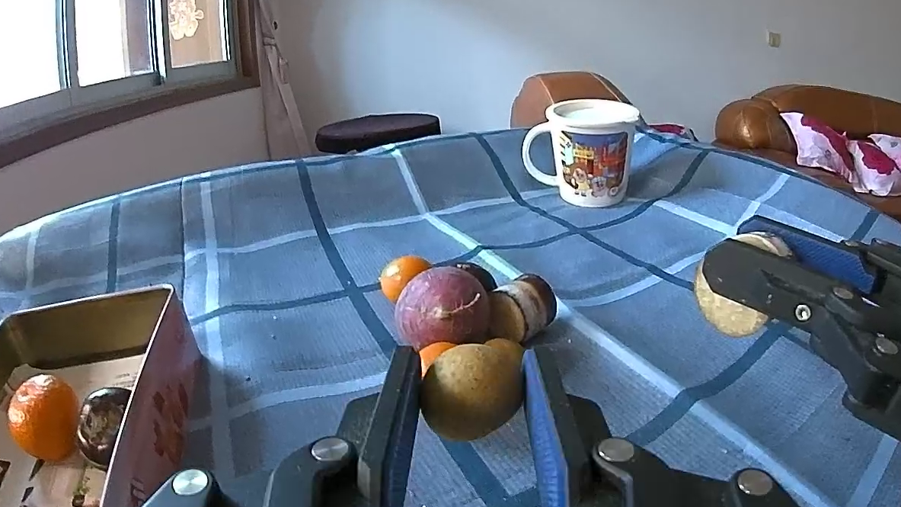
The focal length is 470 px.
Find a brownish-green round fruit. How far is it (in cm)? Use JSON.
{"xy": [472, 389], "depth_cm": 10.7}
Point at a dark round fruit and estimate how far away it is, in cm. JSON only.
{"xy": [100, 417], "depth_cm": 15.4}
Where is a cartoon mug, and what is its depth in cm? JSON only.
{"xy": [591, 131], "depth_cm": 43.4}
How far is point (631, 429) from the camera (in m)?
0.192
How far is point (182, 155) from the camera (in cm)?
162.6
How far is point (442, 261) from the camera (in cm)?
36.3
